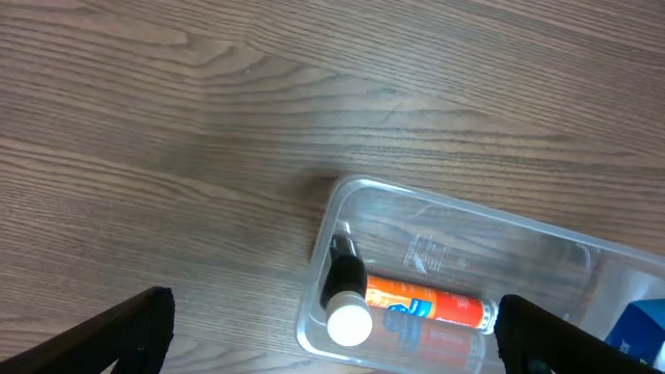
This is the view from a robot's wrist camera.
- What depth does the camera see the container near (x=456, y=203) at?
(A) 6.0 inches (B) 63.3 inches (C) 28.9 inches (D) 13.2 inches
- D
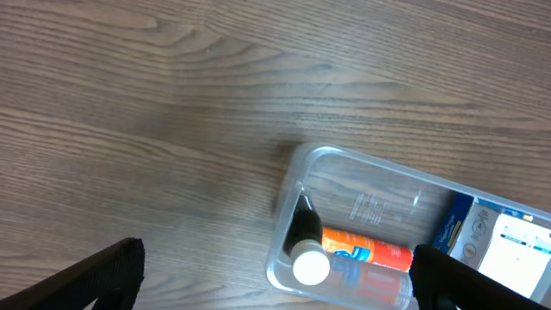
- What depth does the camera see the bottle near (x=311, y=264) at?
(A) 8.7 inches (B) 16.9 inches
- A
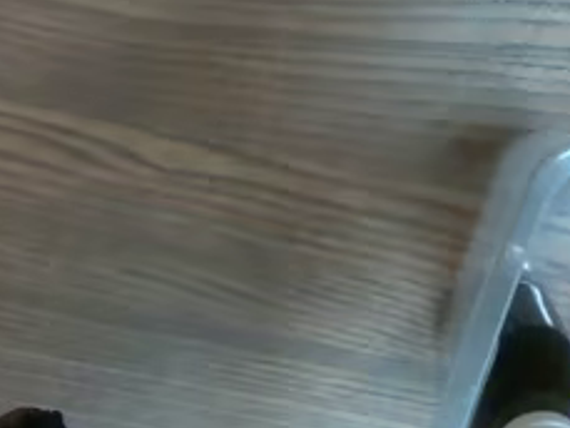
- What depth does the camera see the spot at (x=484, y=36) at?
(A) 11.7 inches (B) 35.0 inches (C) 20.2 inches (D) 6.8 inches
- A
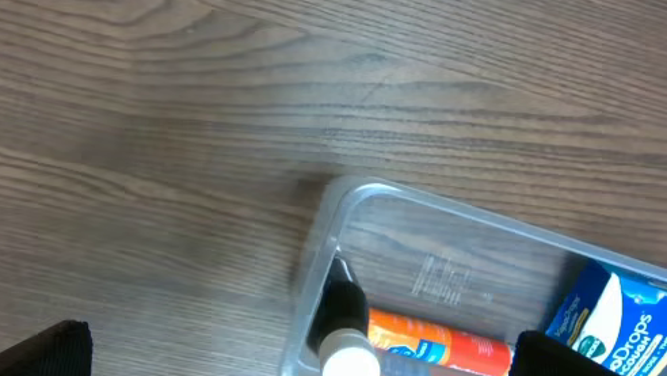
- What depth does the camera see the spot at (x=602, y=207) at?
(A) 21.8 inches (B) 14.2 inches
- B
